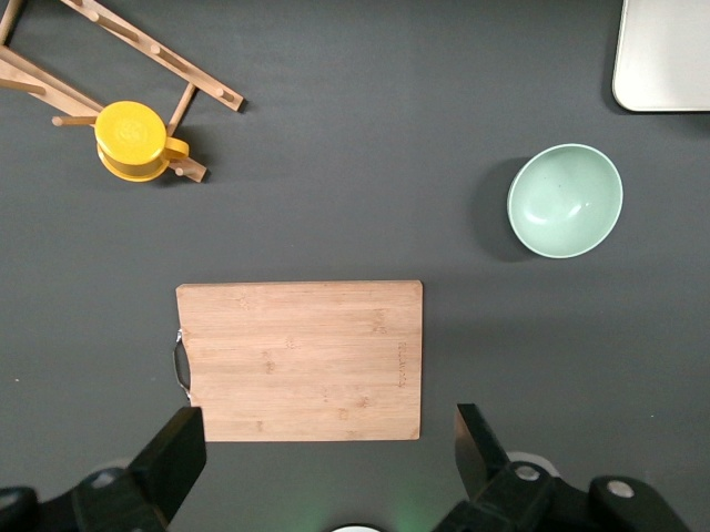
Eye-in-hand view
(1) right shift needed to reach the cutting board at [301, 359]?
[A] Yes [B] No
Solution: B
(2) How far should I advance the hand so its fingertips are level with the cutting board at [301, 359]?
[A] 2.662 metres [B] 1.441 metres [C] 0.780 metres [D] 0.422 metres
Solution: D
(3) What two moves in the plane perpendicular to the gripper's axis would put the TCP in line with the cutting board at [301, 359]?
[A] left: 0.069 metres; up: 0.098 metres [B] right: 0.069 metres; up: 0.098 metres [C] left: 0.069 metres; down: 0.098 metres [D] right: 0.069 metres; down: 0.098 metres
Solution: C
